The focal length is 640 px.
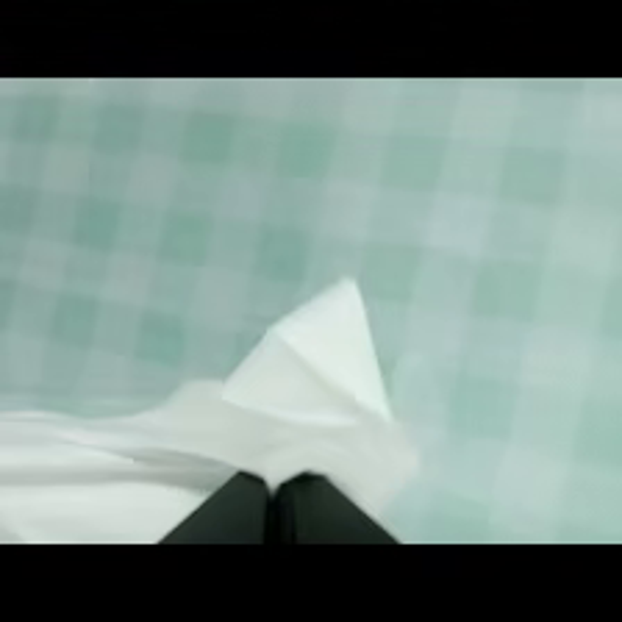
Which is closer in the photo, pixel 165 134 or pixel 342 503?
pixel 342 503

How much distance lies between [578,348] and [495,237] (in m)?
0.090

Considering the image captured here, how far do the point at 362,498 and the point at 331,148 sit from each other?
252mm

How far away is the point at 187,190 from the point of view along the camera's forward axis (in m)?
0.496

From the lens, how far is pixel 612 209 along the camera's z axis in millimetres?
412

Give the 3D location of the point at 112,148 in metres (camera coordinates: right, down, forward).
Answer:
(-0.127, -0.159, 0.513)

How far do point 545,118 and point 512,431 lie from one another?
0.690 ft

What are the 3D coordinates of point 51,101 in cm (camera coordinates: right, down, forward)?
(-18.1, -20.3, 52.9)

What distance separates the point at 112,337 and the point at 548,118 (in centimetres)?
35.4

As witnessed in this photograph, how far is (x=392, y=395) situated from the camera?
0.440 meters

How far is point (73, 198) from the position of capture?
533mm

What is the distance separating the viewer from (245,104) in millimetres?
486

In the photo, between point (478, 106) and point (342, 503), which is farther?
point (478, 106)

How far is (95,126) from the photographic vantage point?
51.8 cm

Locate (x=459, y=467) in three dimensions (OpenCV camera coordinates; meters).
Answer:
(0.127, 0.081, 0.425)

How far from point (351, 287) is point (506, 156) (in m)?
0.135

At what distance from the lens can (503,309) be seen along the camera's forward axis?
0.427 meters

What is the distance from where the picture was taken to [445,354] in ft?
1.422

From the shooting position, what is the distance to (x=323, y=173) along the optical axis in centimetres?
46.6

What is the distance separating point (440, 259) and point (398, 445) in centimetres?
13.1
